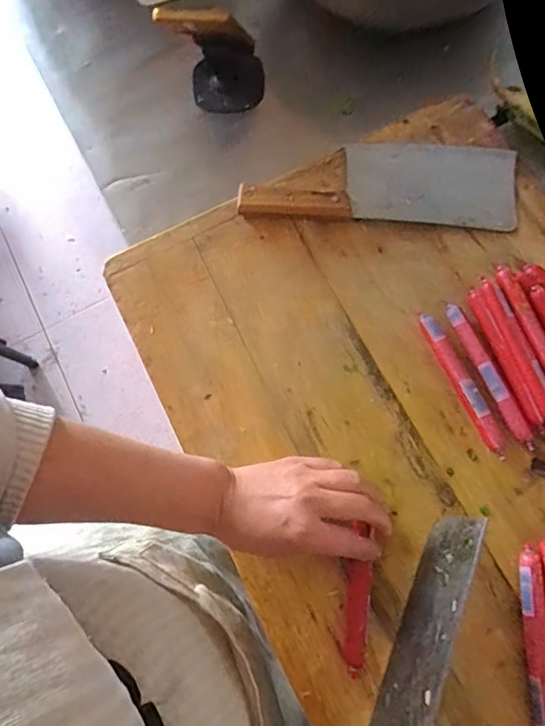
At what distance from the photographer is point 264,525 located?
37.2 cm

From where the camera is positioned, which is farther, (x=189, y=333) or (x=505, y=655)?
(x=189, y=333)

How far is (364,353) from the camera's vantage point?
481 mm

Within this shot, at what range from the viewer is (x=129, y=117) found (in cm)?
65.0

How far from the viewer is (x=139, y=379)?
1.471 m

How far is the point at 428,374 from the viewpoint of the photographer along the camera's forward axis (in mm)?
464

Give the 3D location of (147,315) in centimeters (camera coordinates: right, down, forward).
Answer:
(-12.1, -4.6, 48.8)

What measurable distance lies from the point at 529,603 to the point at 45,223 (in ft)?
5.257

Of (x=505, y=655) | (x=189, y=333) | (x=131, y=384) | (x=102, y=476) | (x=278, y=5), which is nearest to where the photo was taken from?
(x=102, y=476)

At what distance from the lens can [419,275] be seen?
1.637 ft

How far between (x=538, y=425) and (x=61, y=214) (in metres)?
1.516

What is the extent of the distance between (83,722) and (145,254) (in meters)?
0.416

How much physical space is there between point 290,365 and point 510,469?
0.213 meters

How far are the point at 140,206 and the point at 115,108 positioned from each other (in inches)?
5.97

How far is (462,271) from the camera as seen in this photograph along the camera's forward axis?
49.5cm

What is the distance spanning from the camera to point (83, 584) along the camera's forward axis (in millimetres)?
326

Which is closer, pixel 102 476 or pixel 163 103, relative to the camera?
pixel 102 476

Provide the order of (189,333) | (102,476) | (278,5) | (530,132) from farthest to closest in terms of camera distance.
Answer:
(278,5)
(530,132)
(189,333)
(102,476)

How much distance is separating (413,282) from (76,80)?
1.691 ft

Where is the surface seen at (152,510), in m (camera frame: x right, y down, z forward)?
(-0.087, 0.107, 0.366)

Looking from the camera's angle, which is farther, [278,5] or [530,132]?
[278,5]

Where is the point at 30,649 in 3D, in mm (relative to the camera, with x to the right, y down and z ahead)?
(-84, 100, 175)

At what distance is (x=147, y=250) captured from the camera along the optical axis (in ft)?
1.685
